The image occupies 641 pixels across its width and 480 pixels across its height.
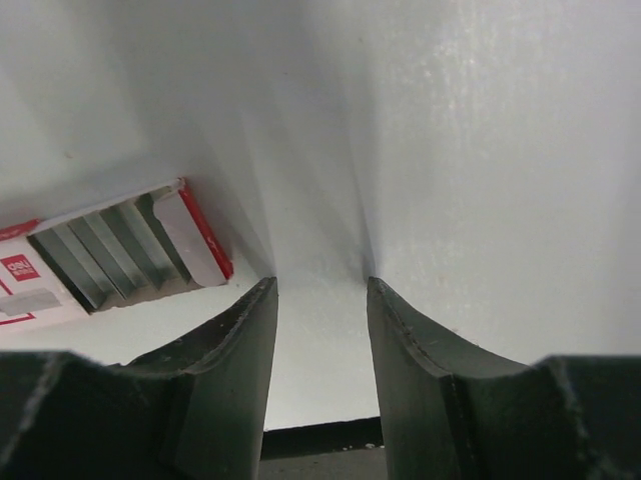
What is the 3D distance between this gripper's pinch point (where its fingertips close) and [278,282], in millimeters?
17

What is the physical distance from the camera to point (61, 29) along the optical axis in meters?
0.10

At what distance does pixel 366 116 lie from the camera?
4.53 inches

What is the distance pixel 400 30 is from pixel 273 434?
0.20 meters

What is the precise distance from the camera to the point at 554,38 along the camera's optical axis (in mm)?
103

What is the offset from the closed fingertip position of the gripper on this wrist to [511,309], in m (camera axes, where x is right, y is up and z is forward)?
(0.076, -0.010, 0.007)

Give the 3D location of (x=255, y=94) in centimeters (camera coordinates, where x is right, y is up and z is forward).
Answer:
(-2.0, 4.3, 11.2)

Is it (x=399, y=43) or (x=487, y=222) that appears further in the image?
(x=487, y=222)

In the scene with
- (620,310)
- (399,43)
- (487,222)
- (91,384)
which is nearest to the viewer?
(91,384)

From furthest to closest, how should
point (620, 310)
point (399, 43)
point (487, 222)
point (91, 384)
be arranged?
point (620, 310)
point (487, 222)
point (399, 43)
point (91, 384)

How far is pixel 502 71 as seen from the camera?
0.353 ft

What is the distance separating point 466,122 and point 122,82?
0.10m

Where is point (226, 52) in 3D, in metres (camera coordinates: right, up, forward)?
(-0.027, 0.052, 0.107)

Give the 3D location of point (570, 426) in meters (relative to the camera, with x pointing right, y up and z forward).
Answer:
(0.020, -0.015, 0.032)

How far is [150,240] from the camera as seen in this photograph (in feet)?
0.45

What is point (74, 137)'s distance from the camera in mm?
121

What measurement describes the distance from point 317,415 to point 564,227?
14.4cm

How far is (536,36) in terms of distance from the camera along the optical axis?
0.10m

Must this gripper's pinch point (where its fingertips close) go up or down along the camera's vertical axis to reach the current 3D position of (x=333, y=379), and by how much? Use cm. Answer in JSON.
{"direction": "down", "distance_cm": 4.7}

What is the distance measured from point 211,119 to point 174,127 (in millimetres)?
12

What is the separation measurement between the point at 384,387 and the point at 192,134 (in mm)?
94

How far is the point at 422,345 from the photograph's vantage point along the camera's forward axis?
0.08 meters

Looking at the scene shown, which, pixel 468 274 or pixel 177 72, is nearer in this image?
pixel 177 72

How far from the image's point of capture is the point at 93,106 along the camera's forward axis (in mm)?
115

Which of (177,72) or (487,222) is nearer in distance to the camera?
(177,72)

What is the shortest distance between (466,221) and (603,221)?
4.7 cm

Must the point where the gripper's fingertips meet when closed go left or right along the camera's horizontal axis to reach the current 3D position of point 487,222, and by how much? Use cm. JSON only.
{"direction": "right", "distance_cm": 5.7}
